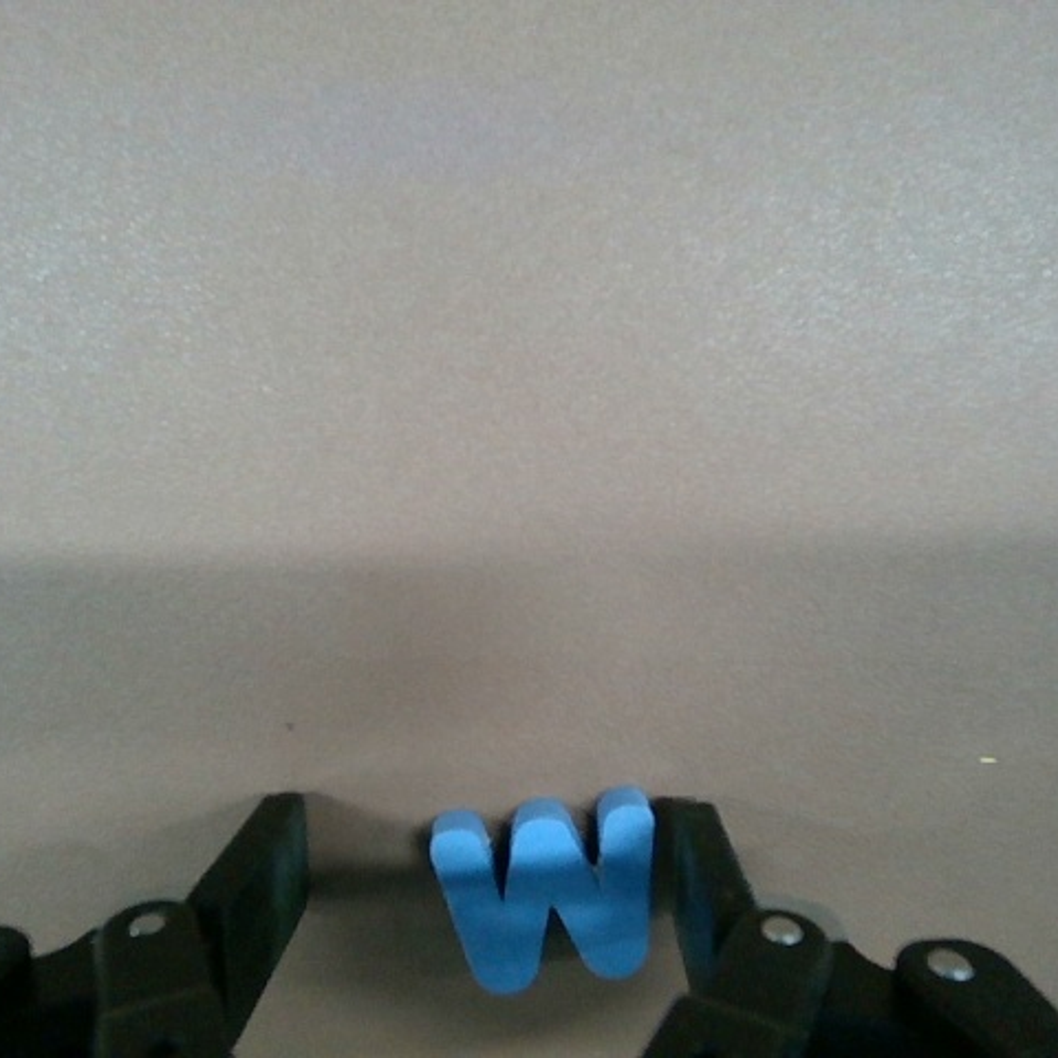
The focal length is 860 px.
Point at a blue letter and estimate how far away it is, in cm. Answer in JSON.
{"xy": [602, 902], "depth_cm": 14.5}
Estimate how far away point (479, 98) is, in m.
0.136
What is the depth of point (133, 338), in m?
0.139
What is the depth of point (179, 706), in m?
0.147
